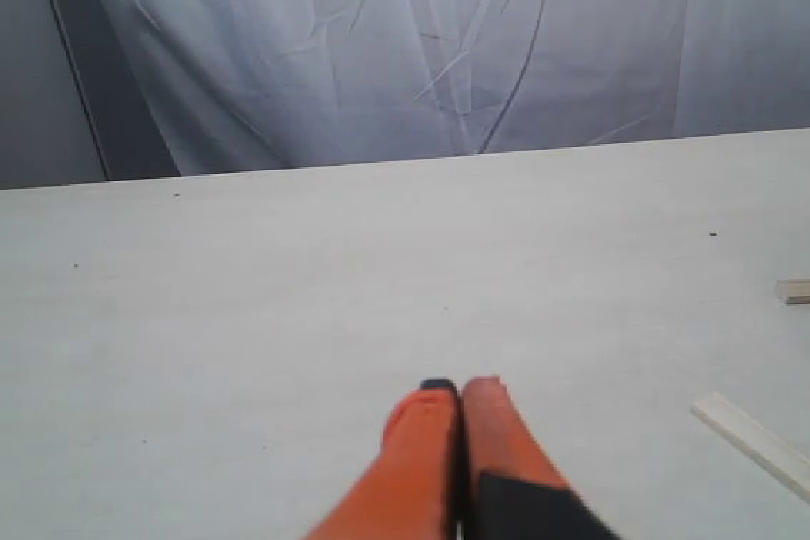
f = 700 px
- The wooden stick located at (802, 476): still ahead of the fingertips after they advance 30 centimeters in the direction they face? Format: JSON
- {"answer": false}
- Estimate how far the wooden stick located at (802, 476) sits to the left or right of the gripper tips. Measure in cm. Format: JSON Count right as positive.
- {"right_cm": 16.5}
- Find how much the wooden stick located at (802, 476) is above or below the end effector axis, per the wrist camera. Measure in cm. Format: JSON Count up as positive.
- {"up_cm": -15.4}
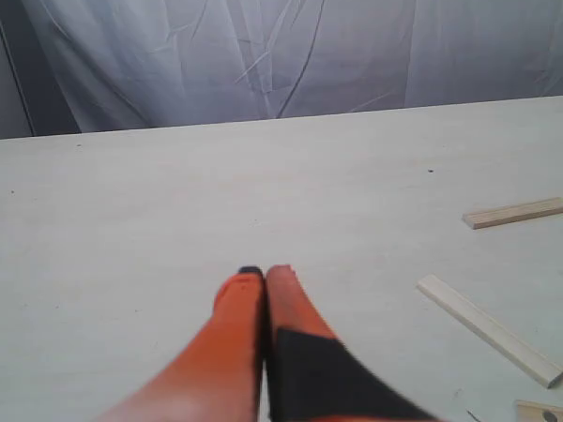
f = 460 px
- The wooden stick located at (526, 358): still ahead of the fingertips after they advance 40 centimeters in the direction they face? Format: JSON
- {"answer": false}
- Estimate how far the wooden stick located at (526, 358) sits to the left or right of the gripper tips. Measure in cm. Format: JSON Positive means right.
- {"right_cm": 17.9}
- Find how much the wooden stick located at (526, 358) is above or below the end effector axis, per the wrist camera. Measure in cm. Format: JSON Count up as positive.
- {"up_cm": -15.7}
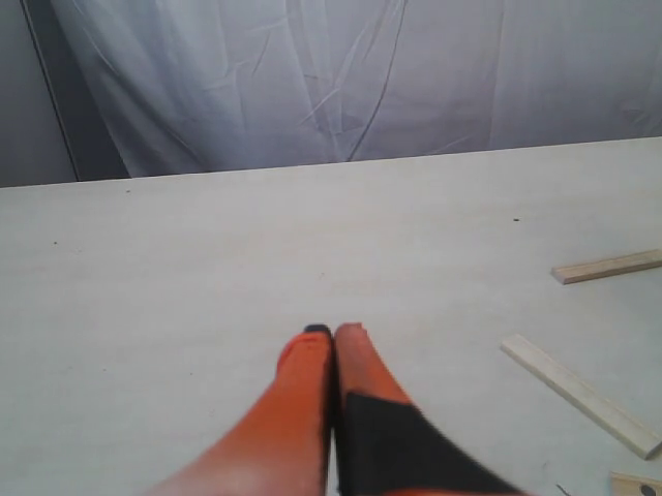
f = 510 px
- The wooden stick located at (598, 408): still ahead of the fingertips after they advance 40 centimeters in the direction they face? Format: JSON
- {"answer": false}
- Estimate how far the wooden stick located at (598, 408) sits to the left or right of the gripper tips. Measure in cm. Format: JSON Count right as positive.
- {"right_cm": 17.1}
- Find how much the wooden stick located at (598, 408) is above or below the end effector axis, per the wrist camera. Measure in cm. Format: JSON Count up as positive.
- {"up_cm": -15.6}
